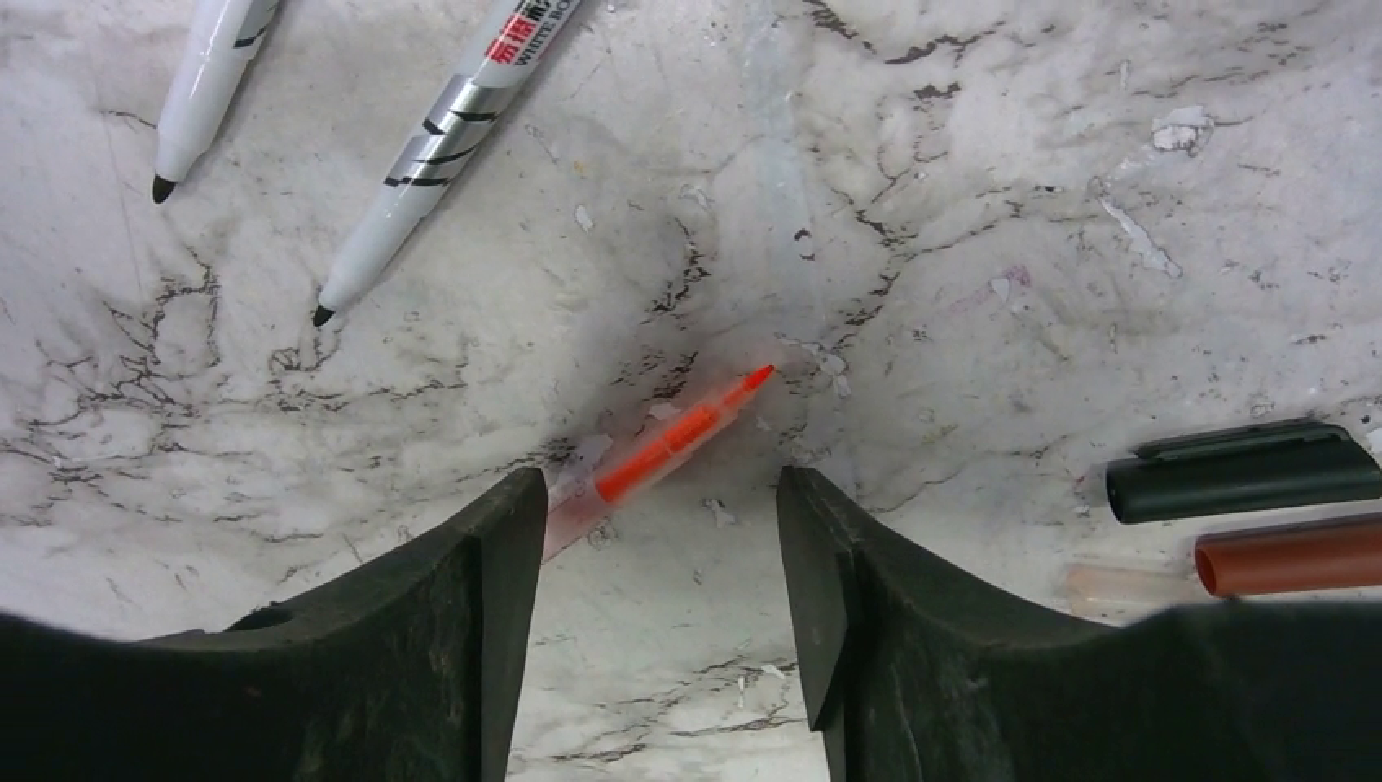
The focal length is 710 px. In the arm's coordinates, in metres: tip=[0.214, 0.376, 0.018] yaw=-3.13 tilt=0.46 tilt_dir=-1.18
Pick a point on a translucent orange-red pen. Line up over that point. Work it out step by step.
Translucent orange-red pen: at (664, 447)
Where the gripper would land: (665, 478)
Offset right in the image ≈ 0.000 m
Offset up in the image ≈ 0.008 m
Image right, in the arm's axes = (cos(yaw), sin(yaw)) = (cos(-3.13), sin(-3.13)) = (-1.000, -0.012)
Image up, in the arm's axes = (-sin(yaw), cos(yaw)) = (0.012, -1.000)
Move = offset right × image right + offset up × image up = 0.000 × (-1.000, -0.012) + 0.008 × (0.012, -1.000) = (0.000, -0.008) m
New position = tip + move = (0.214, 0.376) + (0.000, -0.008) = (0.214, 0.368) m
Length of the move = √(0.000² + (-0.008)²) = 0.008 m
Lined up before the move (within 0.02 m)? 0.008 < 0.02, so yes
